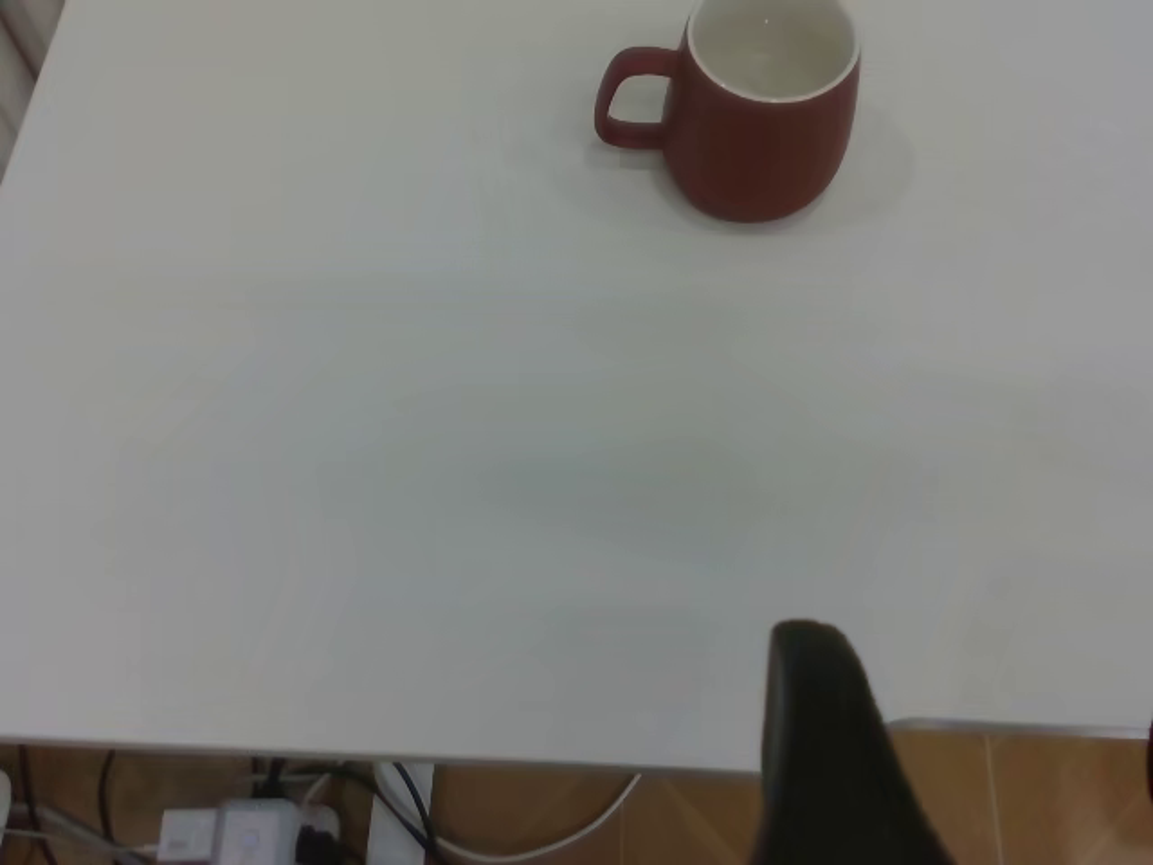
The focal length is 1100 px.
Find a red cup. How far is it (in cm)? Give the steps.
Position in the image: (762, 72)
Edge pixels: (595, 110), (853, 110)
Size in the image = 853 − 595 = 258 px
Physical size ≈ 12.5 cm
Distance from the camera = focal length × physical size ÷ size in the image = 1100 × 12.5 ÷ 258 = 53.3 cm
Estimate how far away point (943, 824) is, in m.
1.224
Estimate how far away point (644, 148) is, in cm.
58.8
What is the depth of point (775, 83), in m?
0.529
